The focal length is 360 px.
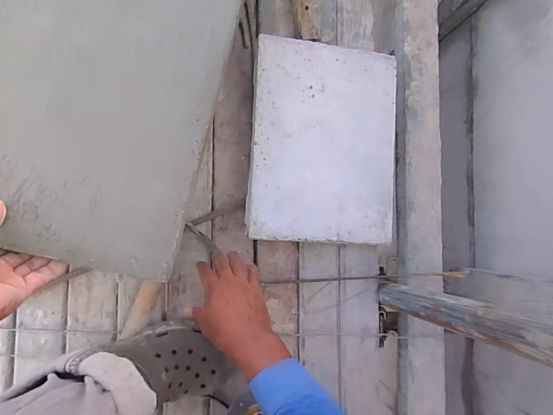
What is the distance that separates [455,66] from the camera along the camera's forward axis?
1.07m

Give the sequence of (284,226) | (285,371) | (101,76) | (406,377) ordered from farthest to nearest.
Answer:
(406,377), (284,226), (101,76), (285,371)

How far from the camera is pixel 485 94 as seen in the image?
3.137 ft

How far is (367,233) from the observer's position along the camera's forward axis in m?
0.64

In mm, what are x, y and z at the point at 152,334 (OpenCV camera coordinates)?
(-203, 208, 580)

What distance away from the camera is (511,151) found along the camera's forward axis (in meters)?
0.86

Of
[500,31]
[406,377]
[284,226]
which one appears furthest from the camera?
[500,31]

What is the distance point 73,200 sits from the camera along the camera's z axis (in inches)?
17.09

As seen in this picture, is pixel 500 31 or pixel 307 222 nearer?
pixel 307 222

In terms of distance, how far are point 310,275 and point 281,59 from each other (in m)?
0.39

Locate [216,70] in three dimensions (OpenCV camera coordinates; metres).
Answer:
(-0.086, -0.195, 0.510)

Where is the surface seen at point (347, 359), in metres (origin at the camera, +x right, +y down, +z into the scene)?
(0.132, 0.286, 0.685)

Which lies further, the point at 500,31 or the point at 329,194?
the point at 500,31

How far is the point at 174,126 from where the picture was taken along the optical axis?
1.576ft

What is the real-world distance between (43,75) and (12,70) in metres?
0.04

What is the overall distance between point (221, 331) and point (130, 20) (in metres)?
0.46

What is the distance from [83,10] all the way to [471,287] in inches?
39.13

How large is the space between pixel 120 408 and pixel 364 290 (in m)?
0.50

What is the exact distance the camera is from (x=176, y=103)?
0.49m

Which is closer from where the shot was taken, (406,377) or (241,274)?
(241,274)

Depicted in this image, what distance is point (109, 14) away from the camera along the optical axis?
1.679 ft

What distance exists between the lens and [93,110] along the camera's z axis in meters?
0.47

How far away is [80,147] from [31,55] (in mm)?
158
